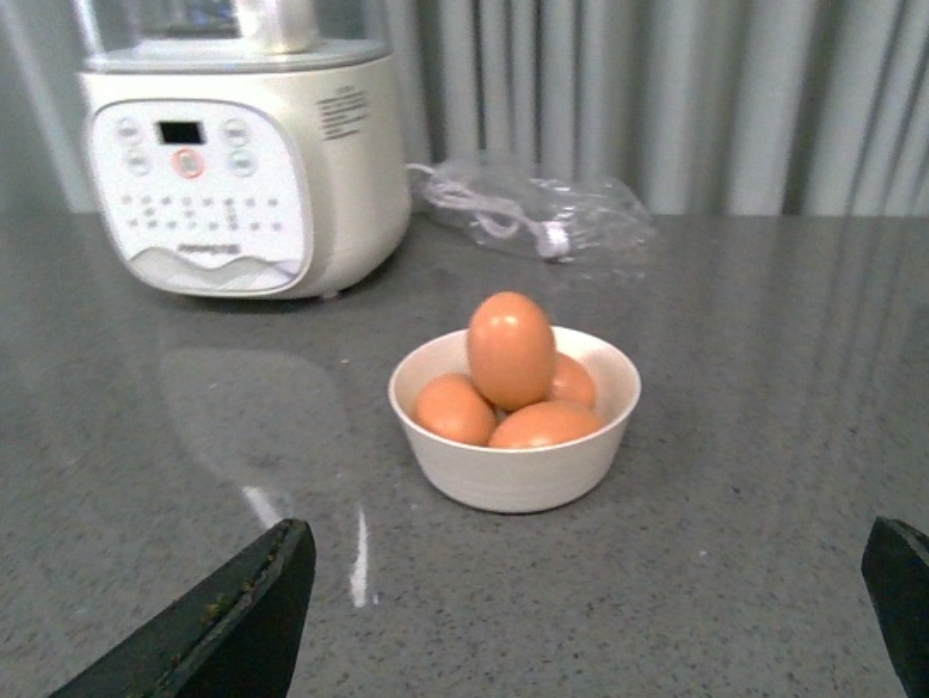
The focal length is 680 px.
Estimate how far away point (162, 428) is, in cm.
37.7
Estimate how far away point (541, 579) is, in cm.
27.8
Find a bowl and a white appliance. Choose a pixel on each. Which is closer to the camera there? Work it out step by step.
Bowl: at (507, 480), depth ~ 29.0 cm
White appliance: at (245, 140), depth ~ 42.7 cm
Comparison: 29.0 < 42.7
Answer: bowl
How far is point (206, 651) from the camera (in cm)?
7.2
